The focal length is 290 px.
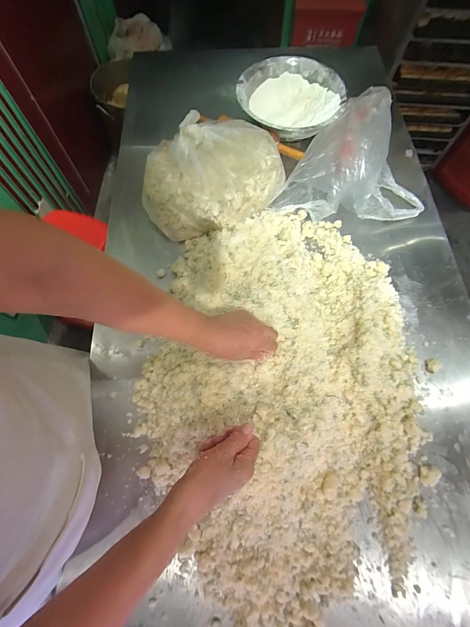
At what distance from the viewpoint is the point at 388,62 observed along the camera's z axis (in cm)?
126.7

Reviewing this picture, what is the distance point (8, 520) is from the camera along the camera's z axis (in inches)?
9.62

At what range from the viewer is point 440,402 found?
0.55m

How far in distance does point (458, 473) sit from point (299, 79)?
101.5cm

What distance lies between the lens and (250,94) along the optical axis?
81.8cm

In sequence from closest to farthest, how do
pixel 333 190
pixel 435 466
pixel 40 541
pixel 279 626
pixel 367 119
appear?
pixel 40 541 → pixel 279 626 → pixel 435 466 → pixel 333 190 → pixel 367 119

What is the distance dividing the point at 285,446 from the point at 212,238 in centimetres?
43.6

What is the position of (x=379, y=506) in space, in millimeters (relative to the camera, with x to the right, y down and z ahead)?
(240, 321, 484)

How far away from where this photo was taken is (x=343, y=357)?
1.723 feet

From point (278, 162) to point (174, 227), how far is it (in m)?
0.27

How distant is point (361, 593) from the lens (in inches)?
17.77

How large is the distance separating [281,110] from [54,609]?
3.458 feet

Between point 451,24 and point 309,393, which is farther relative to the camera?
point 451,24

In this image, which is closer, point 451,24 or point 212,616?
point 212,616

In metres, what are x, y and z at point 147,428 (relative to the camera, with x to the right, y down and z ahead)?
(-0.157, 0.206, 0.522)

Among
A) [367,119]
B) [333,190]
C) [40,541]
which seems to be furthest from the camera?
[367,119]

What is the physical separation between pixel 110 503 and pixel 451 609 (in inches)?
21.95

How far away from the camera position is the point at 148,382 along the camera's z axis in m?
0.55

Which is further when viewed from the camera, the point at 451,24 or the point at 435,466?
the point at 451,24

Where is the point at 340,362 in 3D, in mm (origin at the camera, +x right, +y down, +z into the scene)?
(191, 88, 527)

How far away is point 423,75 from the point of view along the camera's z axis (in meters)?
1.29

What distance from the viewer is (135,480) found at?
498mm

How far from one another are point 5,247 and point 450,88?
186.7 centimetres
